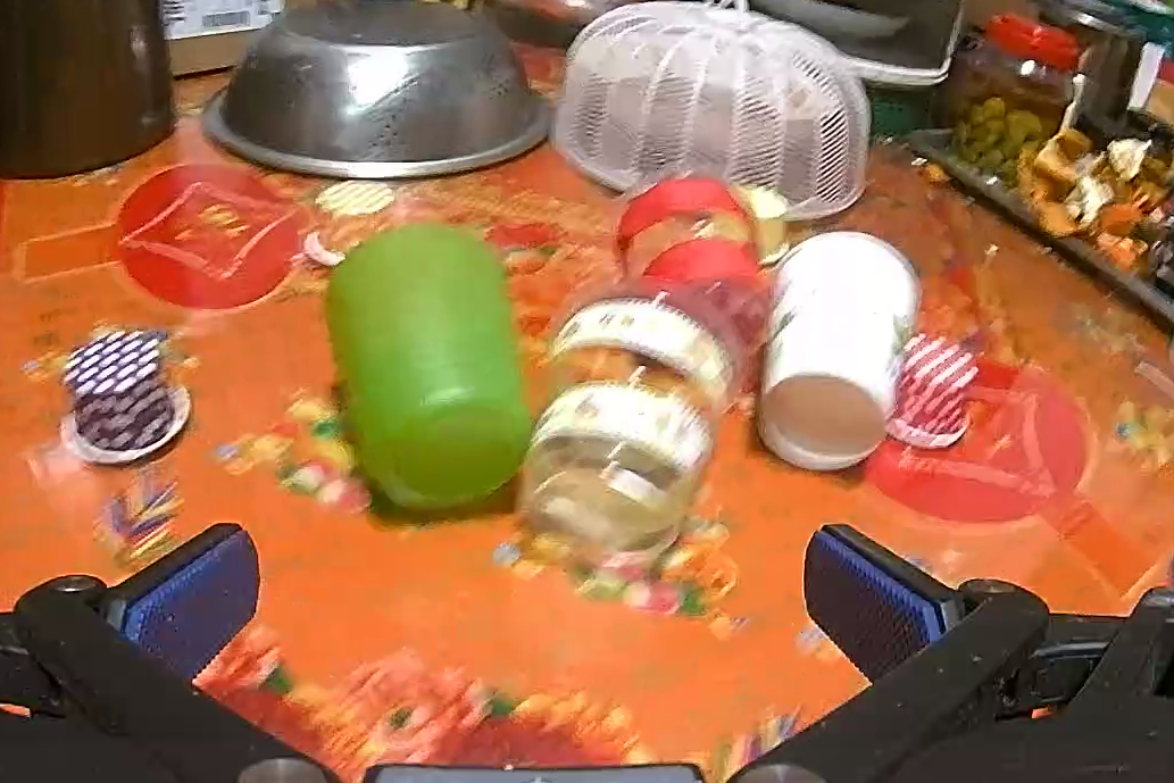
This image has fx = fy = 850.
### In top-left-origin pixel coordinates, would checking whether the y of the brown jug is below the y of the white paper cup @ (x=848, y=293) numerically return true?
yes

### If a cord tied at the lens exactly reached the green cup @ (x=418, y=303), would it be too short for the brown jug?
yes

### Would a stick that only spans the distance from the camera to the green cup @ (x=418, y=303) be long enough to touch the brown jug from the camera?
no

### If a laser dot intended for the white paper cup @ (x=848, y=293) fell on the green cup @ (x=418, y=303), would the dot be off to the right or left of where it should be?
left

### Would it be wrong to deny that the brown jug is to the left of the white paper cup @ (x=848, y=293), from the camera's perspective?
yes

